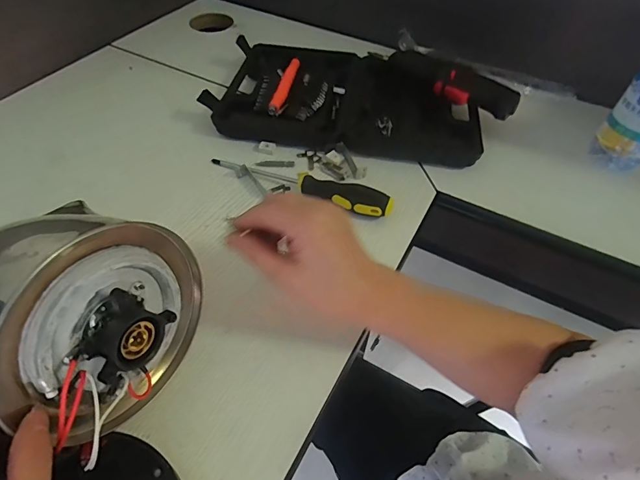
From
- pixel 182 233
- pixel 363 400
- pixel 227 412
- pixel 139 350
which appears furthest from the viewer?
pixel 363 400

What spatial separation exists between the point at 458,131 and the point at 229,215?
0.307 m

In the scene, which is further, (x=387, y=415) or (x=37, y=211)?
(x=387, y=415)

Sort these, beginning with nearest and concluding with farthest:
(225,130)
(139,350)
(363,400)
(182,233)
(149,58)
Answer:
1. (139,350)
2. (182,233)
3. (225,130)
4. (363,400)
5. (149,58)

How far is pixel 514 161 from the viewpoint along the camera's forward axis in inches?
19.35

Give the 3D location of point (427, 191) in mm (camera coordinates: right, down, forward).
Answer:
(127, -58, 452)

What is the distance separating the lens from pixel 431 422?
505 millimetres

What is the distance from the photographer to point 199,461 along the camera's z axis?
0.273m

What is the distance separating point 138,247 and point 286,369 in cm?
15.1

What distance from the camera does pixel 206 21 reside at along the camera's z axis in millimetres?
722

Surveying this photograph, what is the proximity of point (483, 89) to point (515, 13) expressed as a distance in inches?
7.77

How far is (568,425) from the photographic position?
0.234 m

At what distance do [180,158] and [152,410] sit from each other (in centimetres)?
30.0

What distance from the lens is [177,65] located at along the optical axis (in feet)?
1.967

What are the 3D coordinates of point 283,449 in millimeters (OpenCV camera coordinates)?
(-27, 156, 284)

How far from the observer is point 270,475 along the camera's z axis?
0.896 feet

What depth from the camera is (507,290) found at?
0.551 m

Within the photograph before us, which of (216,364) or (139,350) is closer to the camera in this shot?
(139,350)

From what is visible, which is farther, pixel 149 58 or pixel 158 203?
pixel 149 58

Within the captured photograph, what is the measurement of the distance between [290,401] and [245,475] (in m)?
0.058

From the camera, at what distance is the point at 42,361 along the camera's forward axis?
0.690 ft

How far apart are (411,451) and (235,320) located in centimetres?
32.7

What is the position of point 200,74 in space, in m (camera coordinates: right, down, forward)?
(-0.183, -0.254, 0.589)
